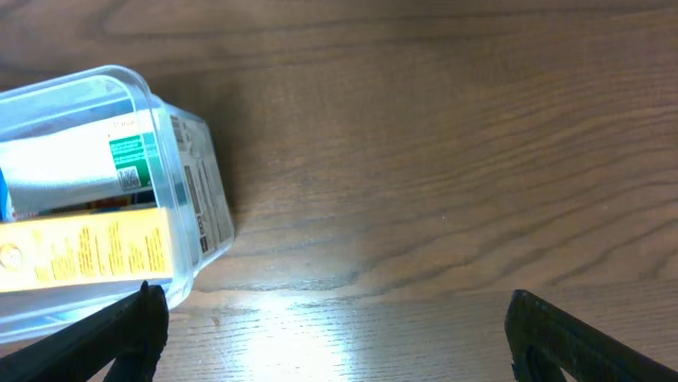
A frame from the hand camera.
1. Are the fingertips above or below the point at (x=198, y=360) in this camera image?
Above
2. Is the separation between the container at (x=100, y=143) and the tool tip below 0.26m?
Yes
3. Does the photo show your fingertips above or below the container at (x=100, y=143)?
Below
